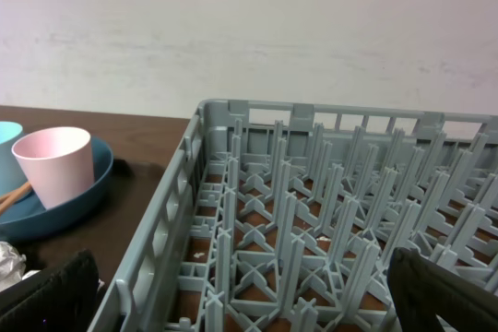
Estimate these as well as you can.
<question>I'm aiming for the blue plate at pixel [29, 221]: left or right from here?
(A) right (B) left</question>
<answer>B</answer>
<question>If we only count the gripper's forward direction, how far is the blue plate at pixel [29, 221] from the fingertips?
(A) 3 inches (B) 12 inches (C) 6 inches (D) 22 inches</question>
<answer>C</answer>
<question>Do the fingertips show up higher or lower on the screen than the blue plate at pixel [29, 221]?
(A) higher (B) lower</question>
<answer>B</answer>
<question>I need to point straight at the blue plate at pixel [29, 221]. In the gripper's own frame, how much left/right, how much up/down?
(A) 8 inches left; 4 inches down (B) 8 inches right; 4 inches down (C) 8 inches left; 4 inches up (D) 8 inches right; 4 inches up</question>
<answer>A</answer>
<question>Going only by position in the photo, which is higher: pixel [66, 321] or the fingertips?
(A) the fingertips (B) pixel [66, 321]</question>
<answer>A</answer>
